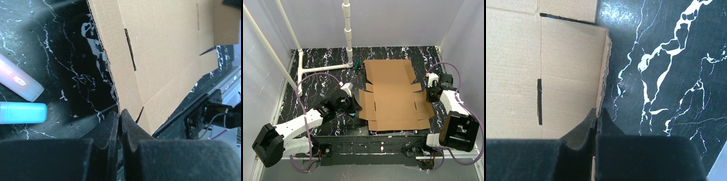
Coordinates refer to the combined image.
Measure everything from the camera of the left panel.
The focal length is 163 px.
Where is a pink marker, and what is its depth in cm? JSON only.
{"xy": [3, 71], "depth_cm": 16.5}
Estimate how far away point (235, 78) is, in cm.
59.5
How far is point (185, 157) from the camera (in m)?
0.031
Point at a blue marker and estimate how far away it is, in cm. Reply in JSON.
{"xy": [7, 113], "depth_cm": 16.9}
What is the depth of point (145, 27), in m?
0.277
